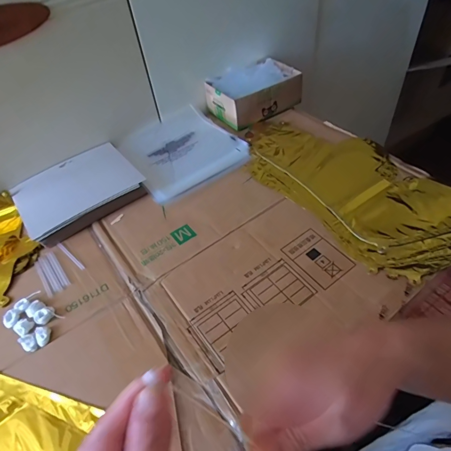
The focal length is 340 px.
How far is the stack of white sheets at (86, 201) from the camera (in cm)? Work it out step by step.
Opposite edges: (22, 222), (131, 163)
Physical size ≈ 22.4 cm
Size in the image = sqrt((131 - 22)^2 + (222 - 163)^2) = 124 px
Depth = focal length * physical size / size in the image = 340 * 22.4 / 124 = 61.4 cm
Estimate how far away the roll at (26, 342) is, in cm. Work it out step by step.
Opposite edges: (26, 334), (32, 352)
Physical size ≈ 2.4 cm
Size in the image = sqrt((32 - 26)^2 + (352 - 334)^2) = 19 px
Depth = focal length * physical size / size in the image = 340 * 2.4 / 19 = 42.9 cm
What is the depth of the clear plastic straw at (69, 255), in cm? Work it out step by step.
Opposite edges: (58, 243), (84, 269)
Physical size ≈ 5.9 cm
Size in the image = sqrt((84 - 58)^2 + (269 - 243)^2) = 37 px
Depth = focal length * physical size / size in the image = 340 * 5.9 / 37 = 54.2 cm
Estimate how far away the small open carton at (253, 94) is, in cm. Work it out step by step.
Opposite edges: (208, 110), (301, 73)
Physical size ≈ 22.1 cm
Size in the image = sqrt((301 - 208)^2 + (110 - 73)^2) = 100 px
Depth = focal length * physical size / size in the image = 340 * 22.1 / 100 = 75.1 cm
